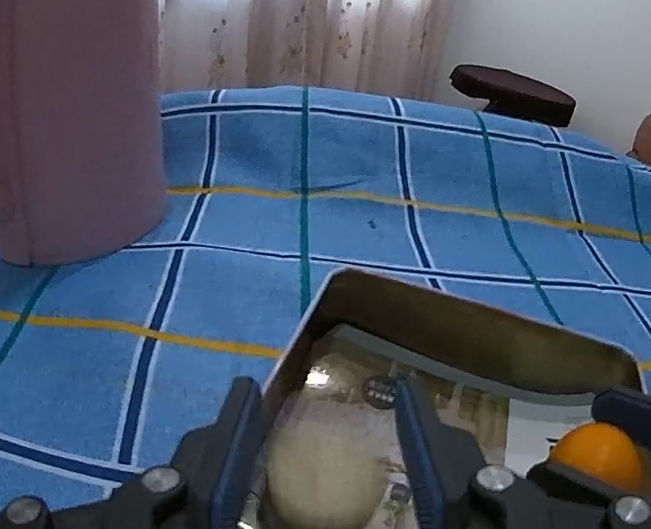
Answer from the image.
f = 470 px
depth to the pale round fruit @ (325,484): 14 cm
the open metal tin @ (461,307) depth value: 20 cm
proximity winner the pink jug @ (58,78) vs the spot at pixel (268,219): the pink jug @ (58,78)
